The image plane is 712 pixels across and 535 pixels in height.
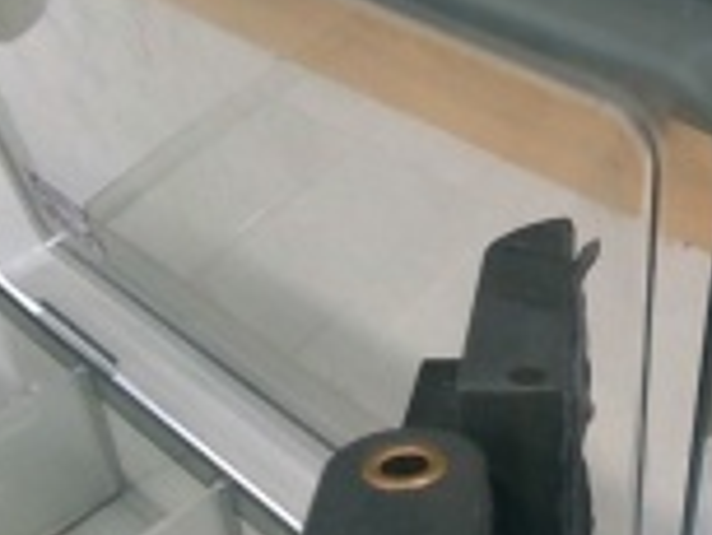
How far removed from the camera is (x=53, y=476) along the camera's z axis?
0.246 metres

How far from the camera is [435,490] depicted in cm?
6.7

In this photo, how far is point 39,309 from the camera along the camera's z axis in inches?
10.11

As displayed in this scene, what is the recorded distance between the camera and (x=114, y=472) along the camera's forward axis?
25.7cm

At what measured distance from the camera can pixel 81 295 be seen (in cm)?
25.4
